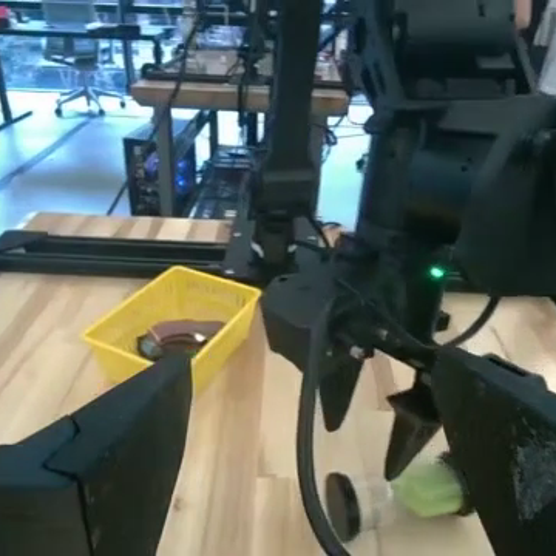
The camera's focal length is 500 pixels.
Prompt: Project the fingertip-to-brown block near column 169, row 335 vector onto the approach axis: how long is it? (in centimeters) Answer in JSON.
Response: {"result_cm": 33.9}

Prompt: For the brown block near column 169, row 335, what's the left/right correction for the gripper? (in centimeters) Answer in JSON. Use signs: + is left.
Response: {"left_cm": 11.2}

